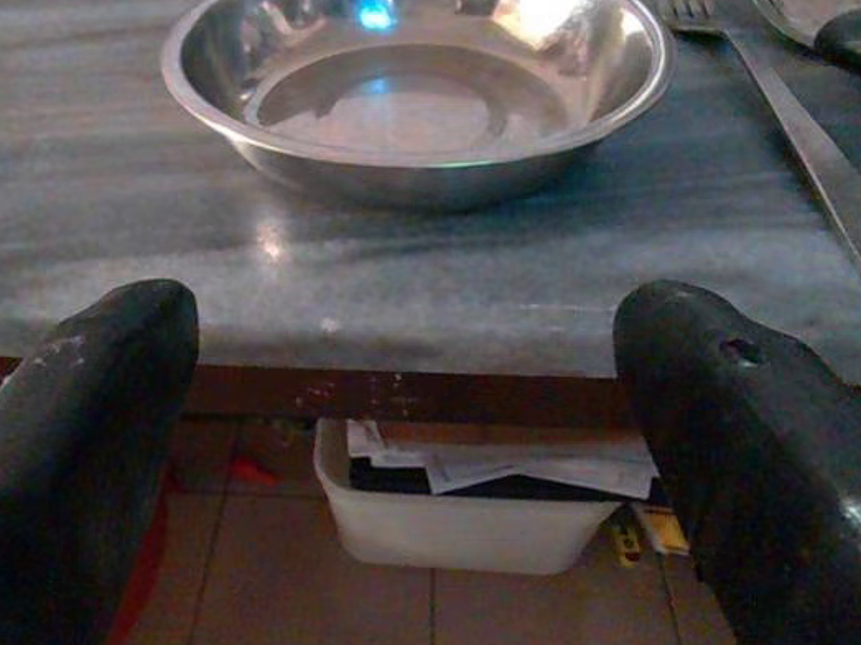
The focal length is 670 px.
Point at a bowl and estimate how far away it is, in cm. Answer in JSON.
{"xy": [397, 79], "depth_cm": 23.0}
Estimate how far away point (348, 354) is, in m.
0.16
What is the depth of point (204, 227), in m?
0.18
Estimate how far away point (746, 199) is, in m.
0.18
